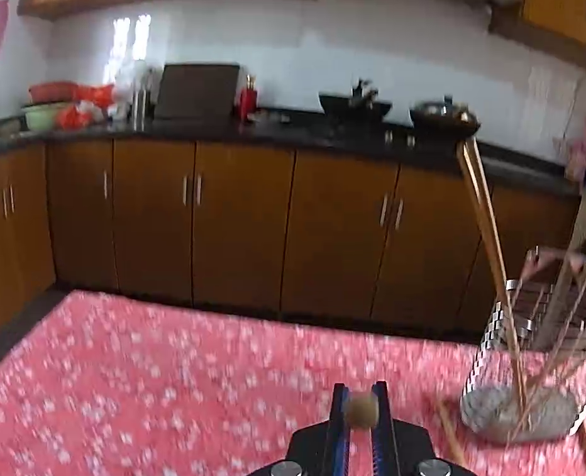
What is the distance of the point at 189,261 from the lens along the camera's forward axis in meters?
1.546

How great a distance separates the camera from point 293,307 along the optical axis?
1.575 meters

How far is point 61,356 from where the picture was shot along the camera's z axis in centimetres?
34.1

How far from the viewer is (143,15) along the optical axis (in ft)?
5.828

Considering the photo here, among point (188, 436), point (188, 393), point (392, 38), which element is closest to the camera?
point (188, 436)

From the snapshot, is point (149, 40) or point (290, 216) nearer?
point (290, 216)

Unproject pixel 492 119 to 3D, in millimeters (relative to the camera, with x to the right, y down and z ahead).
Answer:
(983, -648, 1745)

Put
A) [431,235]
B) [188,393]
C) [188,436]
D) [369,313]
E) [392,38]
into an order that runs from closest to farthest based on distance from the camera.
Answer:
1. [188,436]
2. [188,393]
3. [431,235]
4. [369,313]
5. [392,38]

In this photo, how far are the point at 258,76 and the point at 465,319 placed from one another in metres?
1.509

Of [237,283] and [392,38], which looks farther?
[392,38]

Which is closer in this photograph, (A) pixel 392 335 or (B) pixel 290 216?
(B) pixel 290 216

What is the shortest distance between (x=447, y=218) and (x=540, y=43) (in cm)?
111.2

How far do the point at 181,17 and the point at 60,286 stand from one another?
145.9 cm

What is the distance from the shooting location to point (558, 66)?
1591mm

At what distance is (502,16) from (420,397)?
6.107 ft

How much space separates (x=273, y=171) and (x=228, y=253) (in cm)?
36.7

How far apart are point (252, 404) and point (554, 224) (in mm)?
1496

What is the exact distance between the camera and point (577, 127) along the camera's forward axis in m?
1.669

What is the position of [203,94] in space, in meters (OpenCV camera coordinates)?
(-0.459, -0.713, 1.804)

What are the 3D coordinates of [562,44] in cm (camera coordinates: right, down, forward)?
(119.1, -99.1, 134.5)

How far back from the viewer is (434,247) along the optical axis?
55.99 inches

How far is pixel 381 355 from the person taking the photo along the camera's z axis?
40.3 centimetres

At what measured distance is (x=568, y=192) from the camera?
1.276 meters
